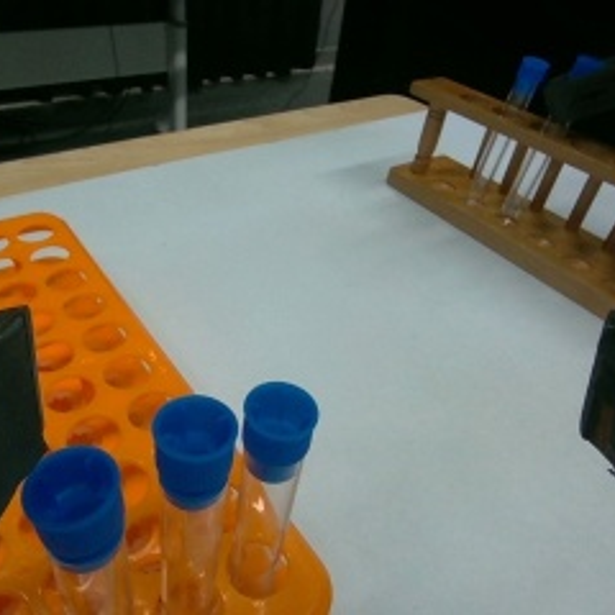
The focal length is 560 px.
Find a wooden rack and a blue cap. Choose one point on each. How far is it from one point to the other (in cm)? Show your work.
Wooden rack: pixel (577, 262), depth ≈ 37.7 cm
Blue cap: pixel (196, 429), depth ≈ 10.8 cm
Offset in the image plane ≈ 23.6 cm
Depth offset = 37.7 − 10.8 = 26.9 cm
Straight-line distance = √(offset in the image plane² + depth offset²) = √(23.6² + 26.9²) = 35.8 cm
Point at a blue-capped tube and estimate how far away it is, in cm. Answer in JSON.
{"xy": [280, 403], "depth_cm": 12.4}
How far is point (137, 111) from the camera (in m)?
2.169
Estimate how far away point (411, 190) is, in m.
0.451
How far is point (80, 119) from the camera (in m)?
2.060
